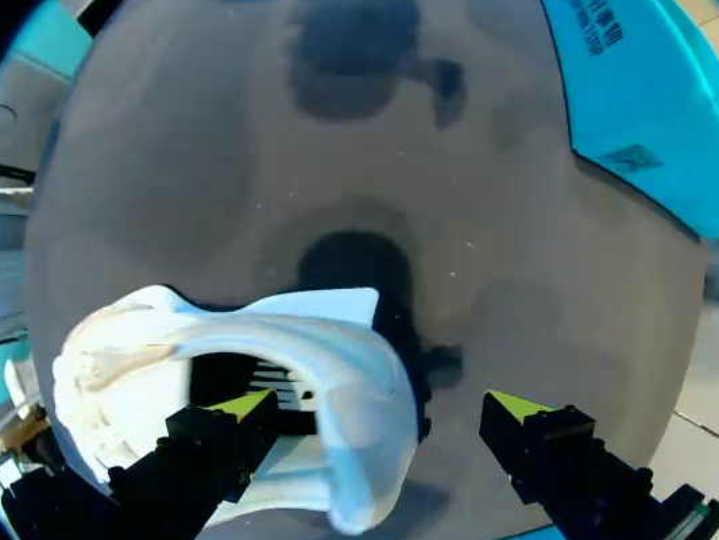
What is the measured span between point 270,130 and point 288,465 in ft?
0.652

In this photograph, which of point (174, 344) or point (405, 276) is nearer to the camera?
point (174, 344)

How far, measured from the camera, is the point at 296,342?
95 mm

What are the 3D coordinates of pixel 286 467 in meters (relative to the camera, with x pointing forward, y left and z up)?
(0.107, 0.037, -0.092)

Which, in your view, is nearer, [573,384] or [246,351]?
[246,351]

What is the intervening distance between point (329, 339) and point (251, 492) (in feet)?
0.274

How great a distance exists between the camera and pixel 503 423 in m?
0.077

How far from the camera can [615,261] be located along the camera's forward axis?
0.170m

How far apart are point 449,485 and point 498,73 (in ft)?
1.120

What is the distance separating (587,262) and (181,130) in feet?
1.098

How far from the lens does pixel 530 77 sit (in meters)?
0.167

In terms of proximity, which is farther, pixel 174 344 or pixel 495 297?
pixel 495 297

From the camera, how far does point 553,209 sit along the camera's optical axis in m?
0.170

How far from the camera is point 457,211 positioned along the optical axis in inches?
6.75

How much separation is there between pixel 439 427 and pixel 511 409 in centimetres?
12.0

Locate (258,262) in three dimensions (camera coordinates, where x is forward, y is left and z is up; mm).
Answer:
(173, 64, 5)

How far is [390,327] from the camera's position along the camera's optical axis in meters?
0.174

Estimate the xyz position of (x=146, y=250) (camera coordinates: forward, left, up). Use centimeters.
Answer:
(17.4, 16.5, 1.8)

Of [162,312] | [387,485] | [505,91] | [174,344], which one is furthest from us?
[505,91]

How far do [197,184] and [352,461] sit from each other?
0.193m

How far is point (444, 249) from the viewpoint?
0.172 m

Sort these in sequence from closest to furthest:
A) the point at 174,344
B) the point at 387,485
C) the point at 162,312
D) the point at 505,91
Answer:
the point at 387,485 → the point at 174,344 → the point at 162,312 → the point at 505,91

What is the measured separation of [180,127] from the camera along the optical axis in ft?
0.562
